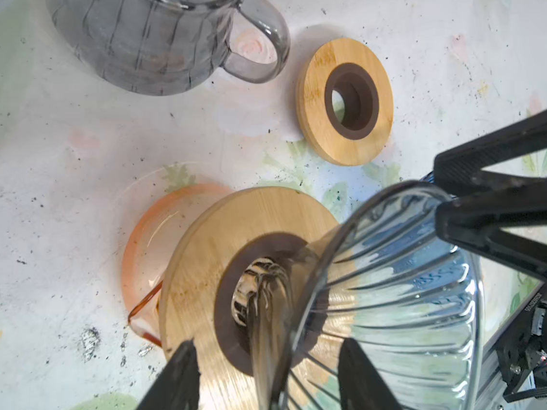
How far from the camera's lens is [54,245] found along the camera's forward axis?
19.4cm

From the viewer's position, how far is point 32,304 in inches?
7.54

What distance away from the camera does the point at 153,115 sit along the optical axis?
0.710ft

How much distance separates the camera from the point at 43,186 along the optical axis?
190mm

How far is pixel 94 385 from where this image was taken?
210 mm

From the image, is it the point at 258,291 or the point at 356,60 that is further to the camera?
the point at 356,60

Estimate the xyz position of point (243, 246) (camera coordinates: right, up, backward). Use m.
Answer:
(-0.014, -0.016, -0.144)

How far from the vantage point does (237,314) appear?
0.147m

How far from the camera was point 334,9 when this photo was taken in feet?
0.947

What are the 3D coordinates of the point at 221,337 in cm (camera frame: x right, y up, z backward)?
(-2.2, -5.1, -14.1)

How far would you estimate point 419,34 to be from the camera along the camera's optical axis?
34.7 centimetres

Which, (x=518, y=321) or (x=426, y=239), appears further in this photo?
(x=518, y=321)

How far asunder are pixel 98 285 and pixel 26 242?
0.046 metres

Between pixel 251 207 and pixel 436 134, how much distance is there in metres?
0.307

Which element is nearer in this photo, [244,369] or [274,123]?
[244,369]

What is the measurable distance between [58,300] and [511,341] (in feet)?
1.690
